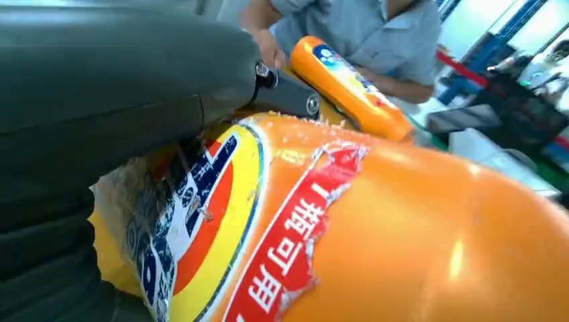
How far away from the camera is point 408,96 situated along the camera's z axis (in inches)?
30.05

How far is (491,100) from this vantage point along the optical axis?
1.53m
